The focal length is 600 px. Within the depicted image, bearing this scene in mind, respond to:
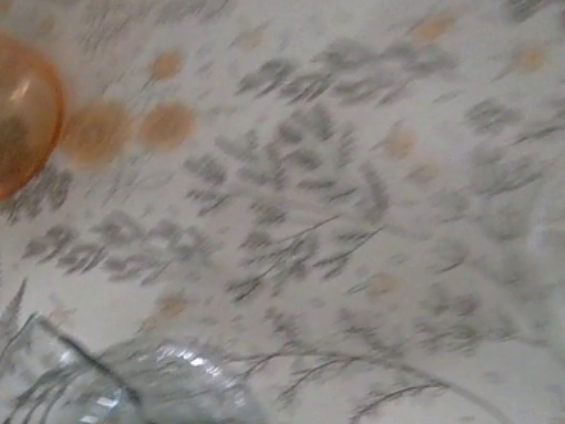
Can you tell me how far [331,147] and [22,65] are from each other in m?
0.20

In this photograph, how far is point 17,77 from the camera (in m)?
0.34

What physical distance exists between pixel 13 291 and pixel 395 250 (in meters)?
0.20

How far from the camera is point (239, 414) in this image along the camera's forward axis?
259mm

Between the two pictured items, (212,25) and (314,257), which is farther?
(212,25)

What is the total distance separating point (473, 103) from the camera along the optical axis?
0.29 m

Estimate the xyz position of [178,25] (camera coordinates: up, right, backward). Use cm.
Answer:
(10.5, -5.9, -34.0)

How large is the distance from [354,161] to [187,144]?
0.09 m

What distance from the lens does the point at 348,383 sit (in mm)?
255

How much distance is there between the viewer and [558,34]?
294mm

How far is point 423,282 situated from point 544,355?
0.178 feet

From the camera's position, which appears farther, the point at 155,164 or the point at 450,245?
the point at 155,164

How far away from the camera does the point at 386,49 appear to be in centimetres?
30.9

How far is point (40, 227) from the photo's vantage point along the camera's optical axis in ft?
1.02

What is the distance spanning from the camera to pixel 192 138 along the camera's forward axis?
0.31 m

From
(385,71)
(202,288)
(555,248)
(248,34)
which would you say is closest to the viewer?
(555,248)

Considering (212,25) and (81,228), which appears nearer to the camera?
(81,228)

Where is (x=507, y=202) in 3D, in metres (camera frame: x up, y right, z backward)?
(0.003, 0.096, -0.271)

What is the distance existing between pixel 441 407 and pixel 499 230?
7.9cm

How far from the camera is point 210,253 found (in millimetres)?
288

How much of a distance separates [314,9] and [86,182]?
151mm

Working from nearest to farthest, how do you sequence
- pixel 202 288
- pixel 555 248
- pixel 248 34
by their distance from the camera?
1. pixel 555 248
2. pixel 202 288
3. pixel 248 34

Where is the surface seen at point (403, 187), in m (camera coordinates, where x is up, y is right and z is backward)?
(0.011, 0.054, -0.282)
